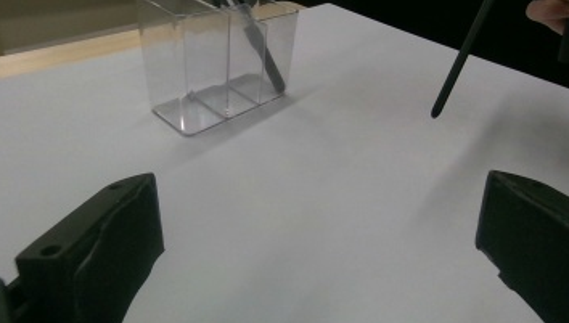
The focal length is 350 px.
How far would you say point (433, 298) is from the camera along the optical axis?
20.3cm

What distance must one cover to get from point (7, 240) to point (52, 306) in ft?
0.60

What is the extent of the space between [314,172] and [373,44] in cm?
31.4

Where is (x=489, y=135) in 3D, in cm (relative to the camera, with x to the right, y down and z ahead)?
(20.9, -2.6, 35.4)

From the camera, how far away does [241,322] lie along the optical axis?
0.18m

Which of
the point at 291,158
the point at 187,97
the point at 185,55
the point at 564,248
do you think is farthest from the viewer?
the point at 291,158

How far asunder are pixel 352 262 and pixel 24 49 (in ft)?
4.82

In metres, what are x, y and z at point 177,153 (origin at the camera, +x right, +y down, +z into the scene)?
(-0.084, -0.006, 0.273)

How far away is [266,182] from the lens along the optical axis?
0.854 feet

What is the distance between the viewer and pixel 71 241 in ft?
0.20

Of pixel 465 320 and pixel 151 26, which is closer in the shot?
pixel 465 320

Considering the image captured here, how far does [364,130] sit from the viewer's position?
33.1cm

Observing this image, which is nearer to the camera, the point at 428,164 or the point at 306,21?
the point at 428,164

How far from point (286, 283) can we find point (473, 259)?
128 mm

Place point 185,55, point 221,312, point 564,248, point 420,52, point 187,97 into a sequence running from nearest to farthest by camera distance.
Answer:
point 564,248
point 221,312
point 185,55
point 187,97
point 420,52

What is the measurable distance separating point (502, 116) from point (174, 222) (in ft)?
1.21

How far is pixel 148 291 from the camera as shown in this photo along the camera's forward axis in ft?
0.60

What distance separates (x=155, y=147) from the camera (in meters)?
0.28

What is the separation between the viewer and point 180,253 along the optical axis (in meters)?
0.20

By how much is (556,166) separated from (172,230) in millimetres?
347

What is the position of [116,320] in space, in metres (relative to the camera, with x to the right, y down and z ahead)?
(-0.035, 0.033, 0.071)

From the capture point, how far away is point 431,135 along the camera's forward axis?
0.34m

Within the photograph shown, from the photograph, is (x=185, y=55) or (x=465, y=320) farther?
(x=185, y=55)
